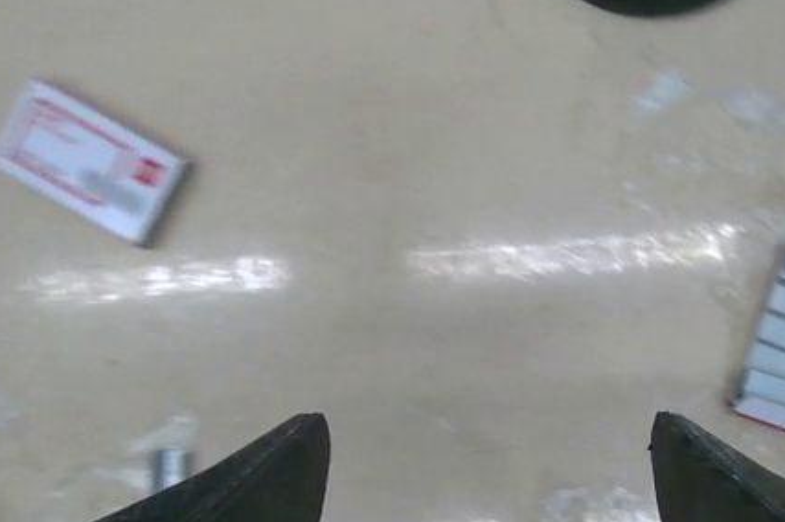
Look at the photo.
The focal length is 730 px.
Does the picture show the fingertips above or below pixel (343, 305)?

below

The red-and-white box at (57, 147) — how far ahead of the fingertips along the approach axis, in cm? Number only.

15.8

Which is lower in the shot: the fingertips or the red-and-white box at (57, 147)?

the fingertips

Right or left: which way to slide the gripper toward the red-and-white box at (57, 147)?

left

